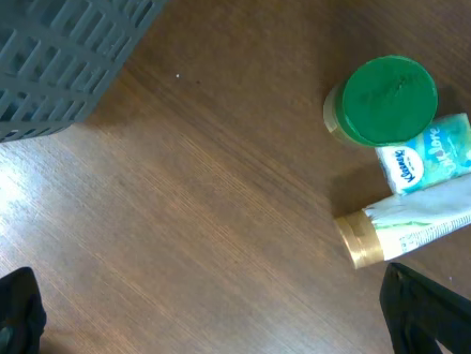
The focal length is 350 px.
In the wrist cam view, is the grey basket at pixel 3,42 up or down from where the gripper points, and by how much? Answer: up: 1.9 inches
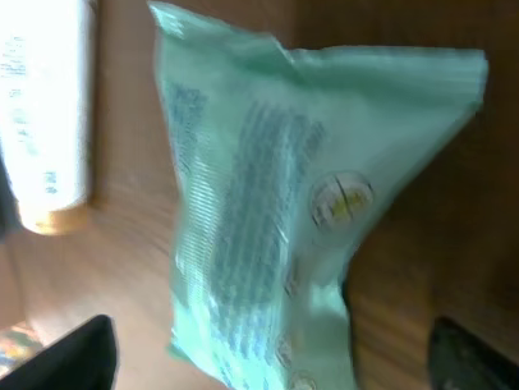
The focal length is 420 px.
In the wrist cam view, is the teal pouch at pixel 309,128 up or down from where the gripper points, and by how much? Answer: up: 1.8 inches
